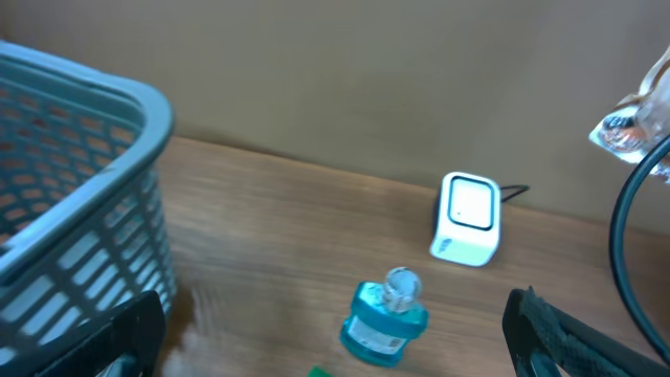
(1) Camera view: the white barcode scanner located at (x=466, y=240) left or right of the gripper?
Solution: It's right for the white barcode scanner located at (x=466, y=240).
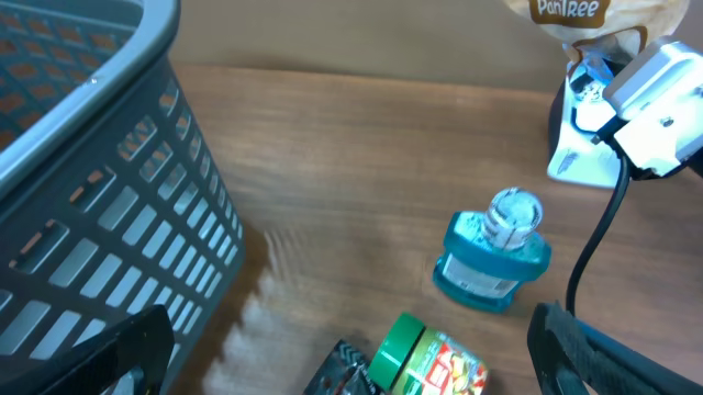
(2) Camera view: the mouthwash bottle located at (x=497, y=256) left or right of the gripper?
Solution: It's right for the mouthwash bottle located at (x=497, y=256).
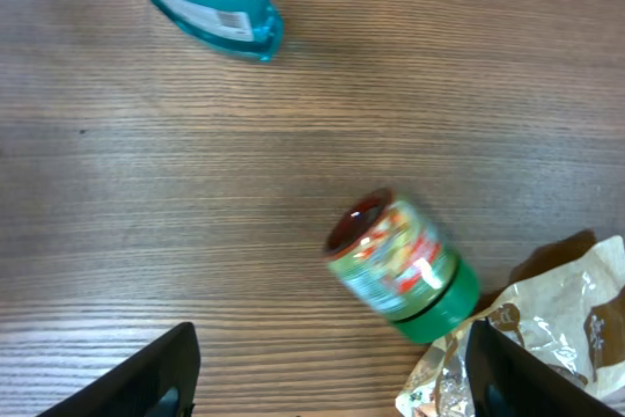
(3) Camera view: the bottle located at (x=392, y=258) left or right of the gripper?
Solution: It's right for the bottle located at (x=392, y=258).
